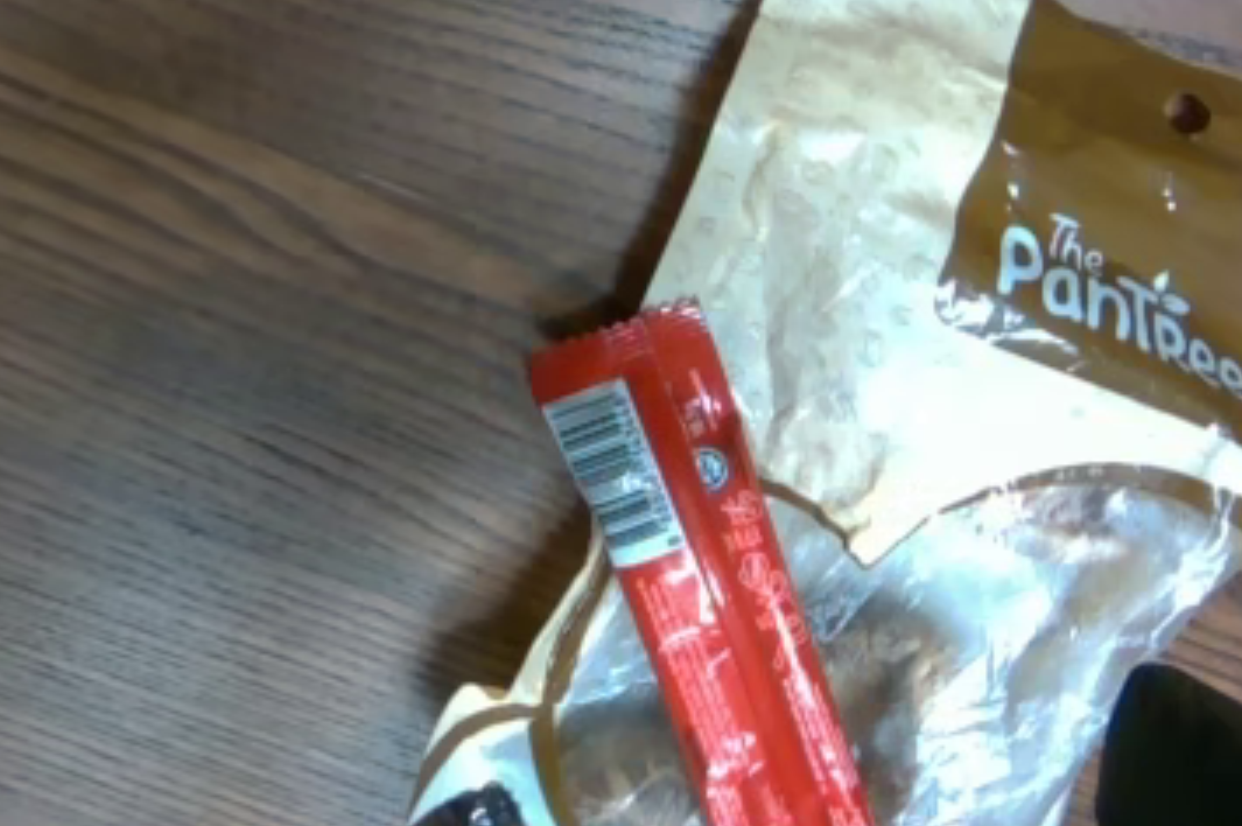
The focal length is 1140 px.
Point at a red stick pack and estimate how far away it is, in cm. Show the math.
Position in the image: (634, 397)
Endpoints: (660, 677), (801, 624)
Span in the image = √((801 − 660)² + (677 − 624)²) = 151 px
Real span ≈ 2.7 cm
Depth = focal length × real span ÷ span in the image = 1140 × 2.7 ÷ 151 = 20.4 cm
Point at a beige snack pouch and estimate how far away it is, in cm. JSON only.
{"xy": [1100, 309], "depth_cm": 19.2}
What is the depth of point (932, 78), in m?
0.19
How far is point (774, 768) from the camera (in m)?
0.20
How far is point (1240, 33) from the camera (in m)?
0.20
